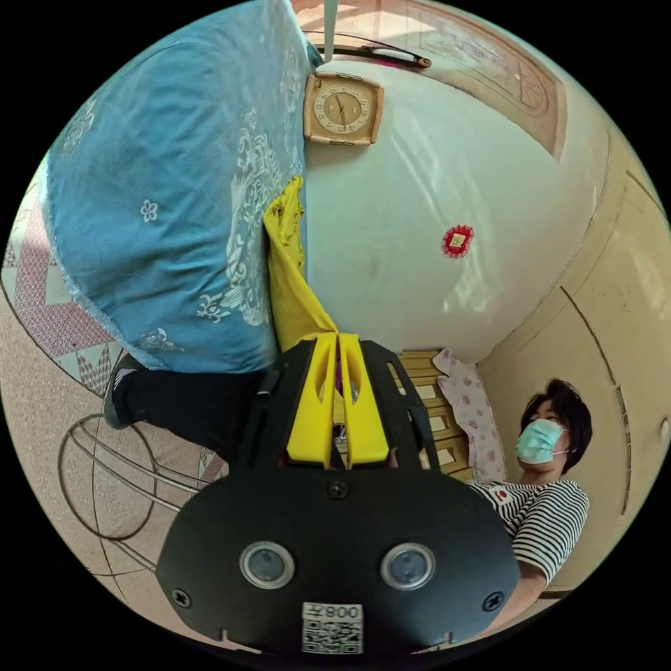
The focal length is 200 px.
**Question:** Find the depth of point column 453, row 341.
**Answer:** Approximately 2.73 meters.

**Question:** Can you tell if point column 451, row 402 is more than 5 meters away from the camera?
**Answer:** Nope.

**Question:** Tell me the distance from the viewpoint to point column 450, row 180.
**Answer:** Approximately 1.01 meters.

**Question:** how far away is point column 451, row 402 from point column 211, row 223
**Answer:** Approximately 2.88 meters.

